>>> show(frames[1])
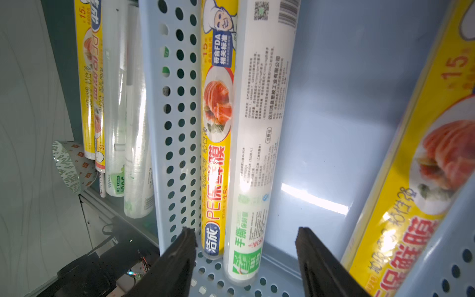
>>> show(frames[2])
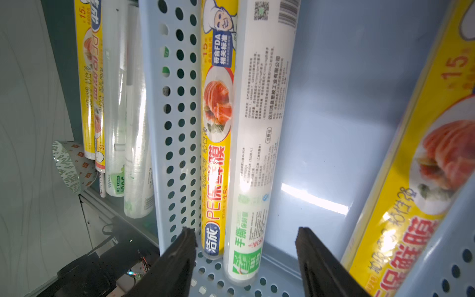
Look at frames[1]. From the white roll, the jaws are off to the right as seen in the photo.
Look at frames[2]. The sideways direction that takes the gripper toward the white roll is left.
